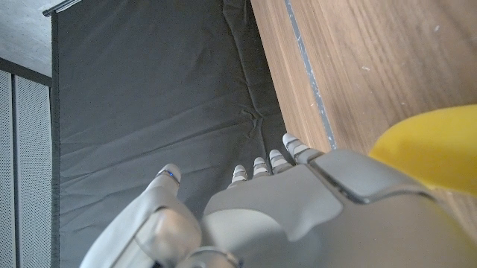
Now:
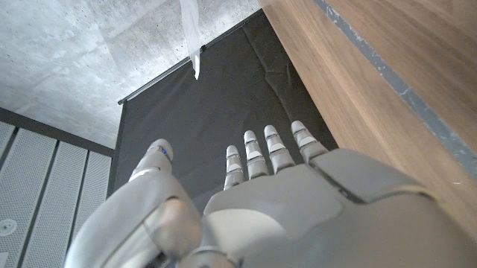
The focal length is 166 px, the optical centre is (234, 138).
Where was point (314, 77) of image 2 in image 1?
[262, 17]
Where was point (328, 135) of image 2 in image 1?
[269, 77]
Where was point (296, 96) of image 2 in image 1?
[248, 36]
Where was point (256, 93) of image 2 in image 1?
[212, 27]
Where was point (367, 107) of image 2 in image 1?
[285, 51]
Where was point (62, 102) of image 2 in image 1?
out of view
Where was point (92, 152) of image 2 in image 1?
[18, 78]
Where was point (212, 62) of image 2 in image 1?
out of view
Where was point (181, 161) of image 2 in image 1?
[134, 91]
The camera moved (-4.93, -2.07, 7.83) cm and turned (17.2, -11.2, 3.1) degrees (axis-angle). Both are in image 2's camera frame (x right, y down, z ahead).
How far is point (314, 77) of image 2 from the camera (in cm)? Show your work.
Same point in image 1: (262, 17)
Lens distortion: small, but non-square pixels can throw off triangulation
Depth by eye: about 43.2 cm
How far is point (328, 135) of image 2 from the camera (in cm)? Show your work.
Same point in image 1: (269, 77)
Lens distortion: small, but non-square pixels can throw off triangulation
Depth by eye: about 47.5 cm
